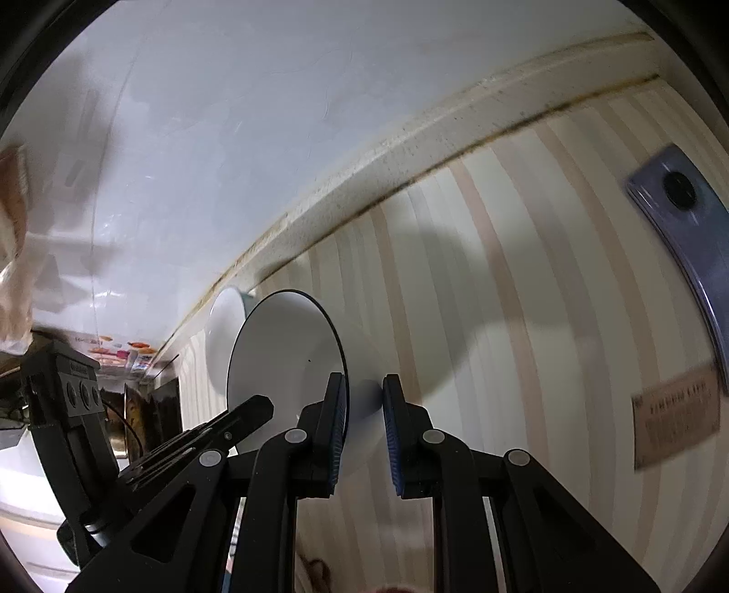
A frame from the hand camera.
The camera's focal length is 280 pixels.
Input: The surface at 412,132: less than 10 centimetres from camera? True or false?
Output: False
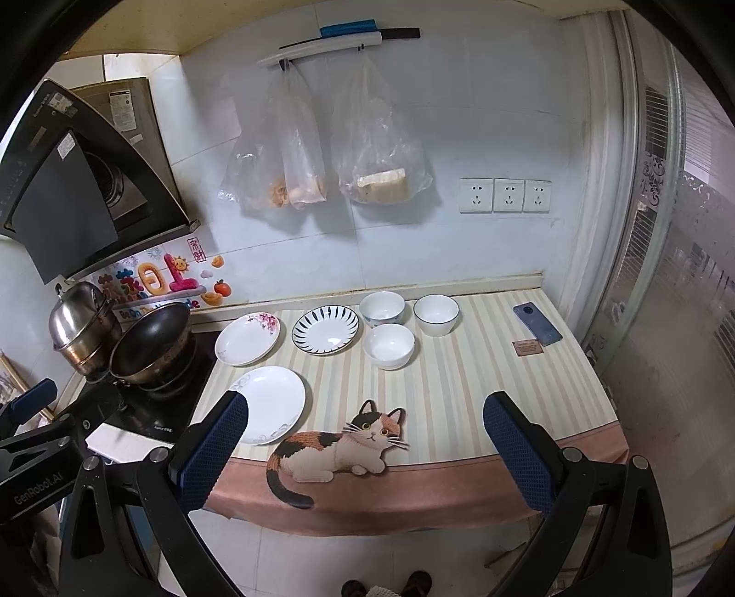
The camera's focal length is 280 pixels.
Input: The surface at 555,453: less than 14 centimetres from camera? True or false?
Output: True
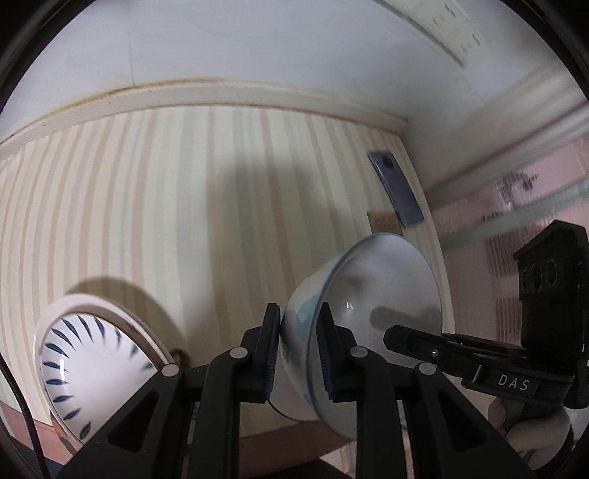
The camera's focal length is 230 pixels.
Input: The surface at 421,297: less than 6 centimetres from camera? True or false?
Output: False
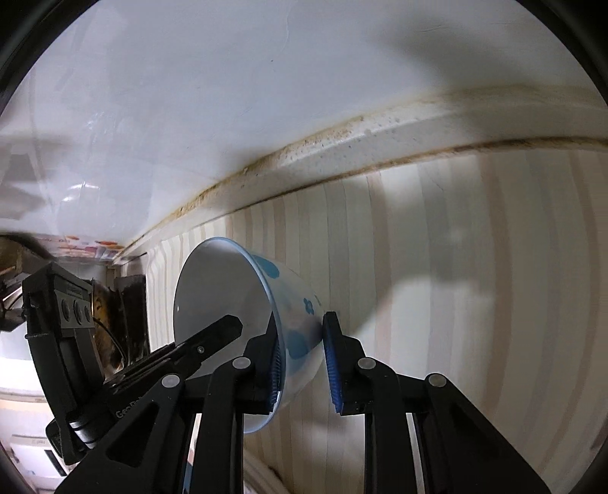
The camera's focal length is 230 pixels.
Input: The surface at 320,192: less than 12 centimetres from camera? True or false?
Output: False
